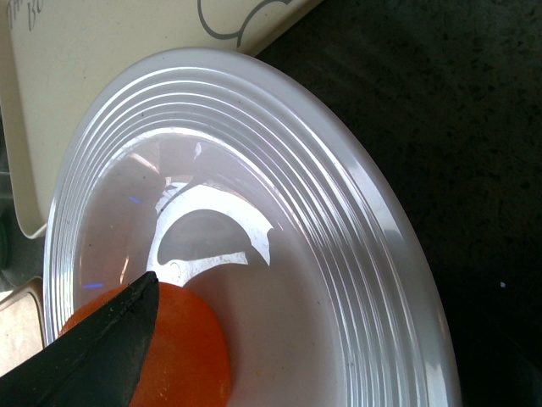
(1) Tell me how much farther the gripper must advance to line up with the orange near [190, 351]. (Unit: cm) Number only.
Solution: 0.6
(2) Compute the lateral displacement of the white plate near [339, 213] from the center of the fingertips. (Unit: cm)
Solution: 0.9 to the right
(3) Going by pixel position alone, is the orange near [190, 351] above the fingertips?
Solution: no
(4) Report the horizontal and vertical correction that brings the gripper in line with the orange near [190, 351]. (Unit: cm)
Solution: 3.8 to the left, 3.9 down
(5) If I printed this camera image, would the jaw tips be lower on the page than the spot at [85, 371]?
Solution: no
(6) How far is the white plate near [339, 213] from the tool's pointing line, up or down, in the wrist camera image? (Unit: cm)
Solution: 2.6 up
